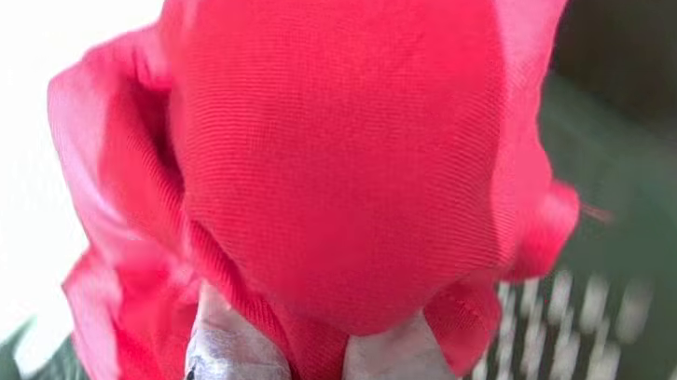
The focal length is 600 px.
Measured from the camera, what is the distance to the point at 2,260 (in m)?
0.500

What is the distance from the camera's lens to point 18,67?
52.1 centimetres

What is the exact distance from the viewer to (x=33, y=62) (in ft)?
1.723

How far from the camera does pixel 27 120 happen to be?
51.8cm

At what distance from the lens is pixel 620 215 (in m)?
0.360

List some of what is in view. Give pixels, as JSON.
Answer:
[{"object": "cloth", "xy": [340, 128]}, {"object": "basket", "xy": [590, 349]}]
